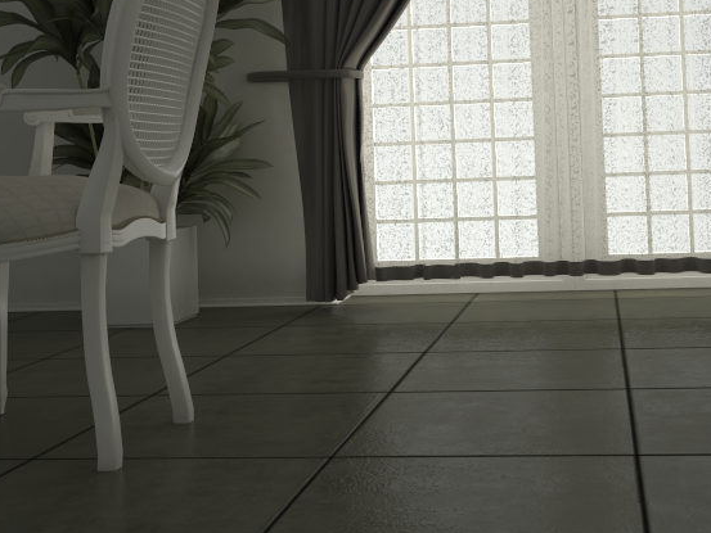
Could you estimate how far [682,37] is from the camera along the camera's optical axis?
438cm

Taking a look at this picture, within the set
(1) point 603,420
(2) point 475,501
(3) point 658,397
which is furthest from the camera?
(3) point 658,397

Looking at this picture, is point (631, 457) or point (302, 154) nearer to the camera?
point (631, 457)

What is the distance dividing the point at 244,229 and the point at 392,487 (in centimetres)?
289

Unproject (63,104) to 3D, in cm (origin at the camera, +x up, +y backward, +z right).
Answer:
(31, -220, -55)

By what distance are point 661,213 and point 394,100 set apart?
1.17 metres

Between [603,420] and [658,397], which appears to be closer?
[603,420]

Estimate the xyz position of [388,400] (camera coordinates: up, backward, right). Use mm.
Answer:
(-317, -2797, 83)

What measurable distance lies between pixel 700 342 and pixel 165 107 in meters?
1.80

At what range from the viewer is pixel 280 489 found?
6.84 ft

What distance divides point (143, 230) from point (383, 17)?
2.16m

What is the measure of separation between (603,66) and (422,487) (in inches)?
108

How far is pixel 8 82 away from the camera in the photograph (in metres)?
5.01

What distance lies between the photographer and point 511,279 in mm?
4888

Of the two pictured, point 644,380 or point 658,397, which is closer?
point 658,397

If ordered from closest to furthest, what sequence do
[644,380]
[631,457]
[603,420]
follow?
[631,457]
[603,420]
[644,380]

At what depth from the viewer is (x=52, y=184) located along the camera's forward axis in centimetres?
238

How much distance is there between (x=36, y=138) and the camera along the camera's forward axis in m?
2.78

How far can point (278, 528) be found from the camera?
73.6 inches

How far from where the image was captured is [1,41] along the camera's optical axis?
500cm

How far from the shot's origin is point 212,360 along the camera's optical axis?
3521mm

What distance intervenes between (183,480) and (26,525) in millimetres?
306

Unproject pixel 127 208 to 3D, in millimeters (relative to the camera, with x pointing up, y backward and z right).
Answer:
(123, -2413, -470)
